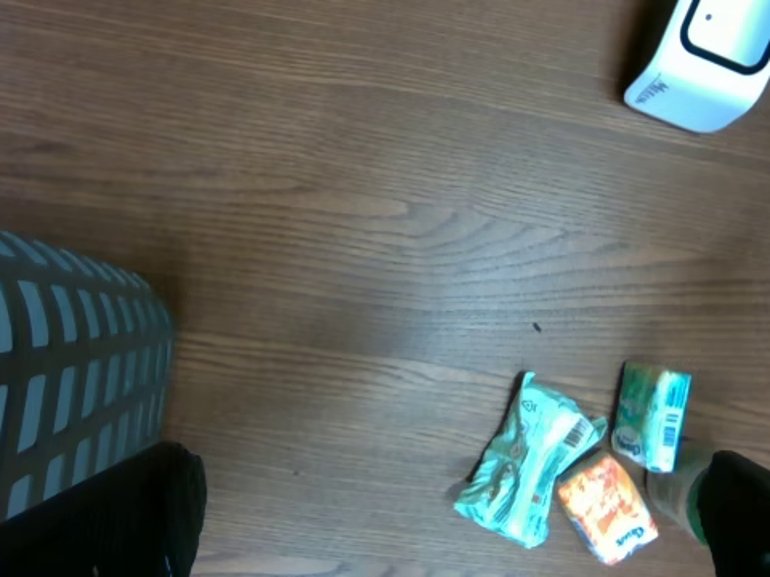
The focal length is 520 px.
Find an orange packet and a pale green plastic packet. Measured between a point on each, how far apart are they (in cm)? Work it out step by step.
Orange packet: at (599, 497), depth ≈ 40.4 cm
Pale green plastic packet: at (549, 431), depth ≈ 39.7 cm
Gap in the image plane ≈ 6.7 cm
Depth gap = 40.4 − 39.7 = 0.7 cm
Distance = √(gap in the image plane² + depth gap²) = √(6.7² + 0.7²) = 6.7 cm
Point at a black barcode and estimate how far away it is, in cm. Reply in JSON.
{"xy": [581, 427], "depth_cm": 40.3}
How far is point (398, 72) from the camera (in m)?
0.41
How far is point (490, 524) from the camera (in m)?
0.39
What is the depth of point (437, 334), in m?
0.41
